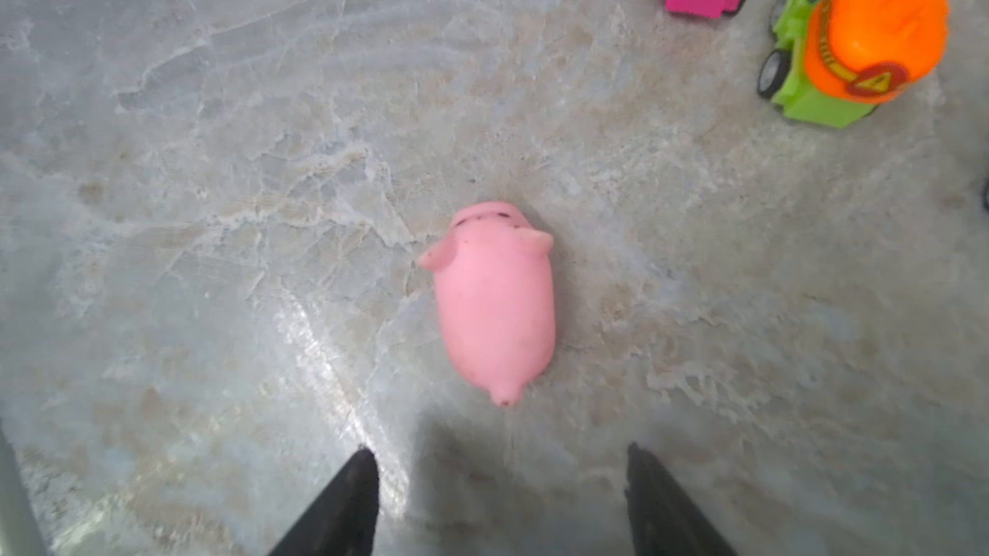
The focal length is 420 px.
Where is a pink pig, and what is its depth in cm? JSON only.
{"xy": [490, 264], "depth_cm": 9.8}
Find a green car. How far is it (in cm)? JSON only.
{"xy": [861, 9], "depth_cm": 10.0}
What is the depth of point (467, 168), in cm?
13.5
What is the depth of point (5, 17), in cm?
15.8
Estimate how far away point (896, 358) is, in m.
0.116
